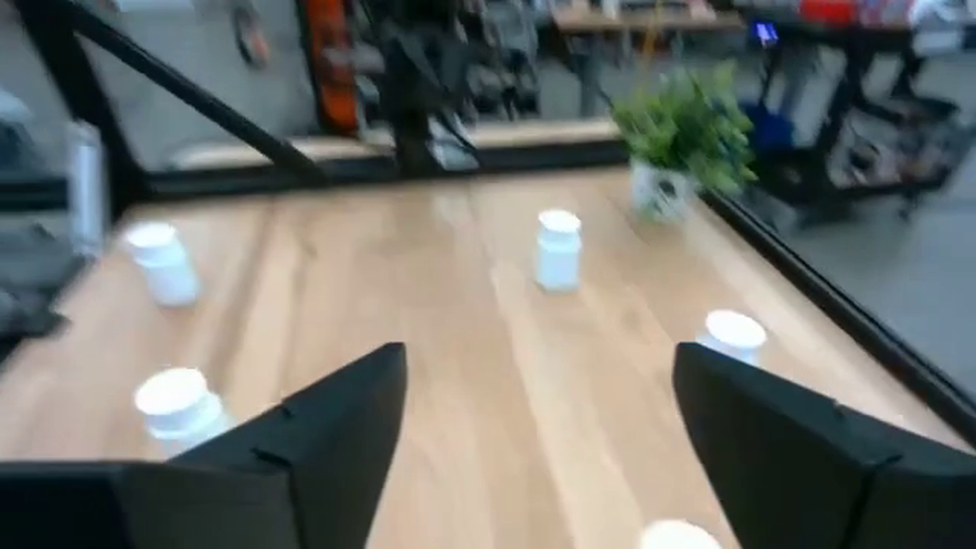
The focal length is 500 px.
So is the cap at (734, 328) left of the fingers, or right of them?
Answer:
right
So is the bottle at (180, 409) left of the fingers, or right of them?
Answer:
left
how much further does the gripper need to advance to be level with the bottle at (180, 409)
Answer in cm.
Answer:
14.8 cm
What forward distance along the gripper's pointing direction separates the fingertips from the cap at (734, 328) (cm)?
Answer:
20.9 cm
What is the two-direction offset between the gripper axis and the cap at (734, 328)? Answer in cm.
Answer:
right by 15.7 cm / down by 9.7 cm
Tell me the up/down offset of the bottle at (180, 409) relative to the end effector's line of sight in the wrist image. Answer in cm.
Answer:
down by 12.0 cm
